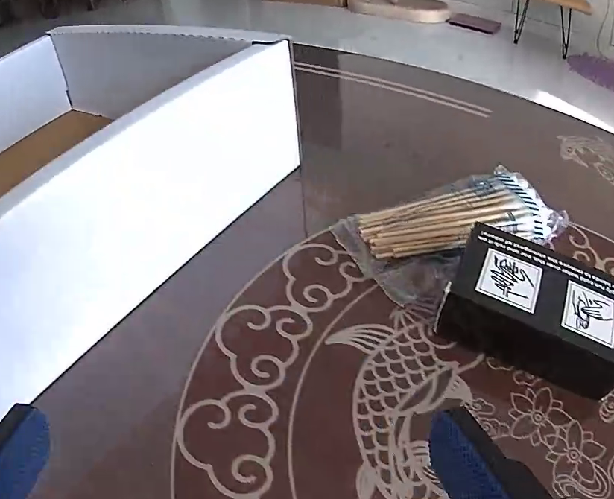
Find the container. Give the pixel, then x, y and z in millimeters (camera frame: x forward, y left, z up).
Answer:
(154, 154), at (225, 78, 50)

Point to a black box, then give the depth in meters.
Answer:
(538,314), 0.196 meters

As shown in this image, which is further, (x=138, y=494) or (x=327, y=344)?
(x=327, y=344)

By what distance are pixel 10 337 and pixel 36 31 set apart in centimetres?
432.4

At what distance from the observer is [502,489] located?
0.246 ft

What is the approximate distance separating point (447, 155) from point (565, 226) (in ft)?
0.396

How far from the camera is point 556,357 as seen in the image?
195 millimetres

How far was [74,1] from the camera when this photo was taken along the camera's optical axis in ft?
12.051

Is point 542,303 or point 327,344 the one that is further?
point 327,344

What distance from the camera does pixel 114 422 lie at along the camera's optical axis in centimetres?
19.9

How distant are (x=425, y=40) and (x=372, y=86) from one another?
6.332ft

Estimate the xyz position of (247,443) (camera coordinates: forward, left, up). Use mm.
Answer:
(193, 25, -88)

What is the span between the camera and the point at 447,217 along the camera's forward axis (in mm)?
268

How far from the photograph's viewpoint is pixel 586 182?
12.98 inches

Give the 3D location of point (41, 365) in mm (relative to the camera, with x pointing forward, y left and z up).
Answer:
(205, 138, -60)

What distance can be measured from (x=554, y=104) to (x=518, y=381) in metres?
1.757

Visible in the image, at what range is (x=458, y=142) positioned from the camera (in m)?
0.371

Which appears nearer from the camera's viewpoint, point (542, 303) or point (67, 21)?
point (542, 303)

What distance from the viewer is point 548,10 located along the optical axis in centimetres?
202.3
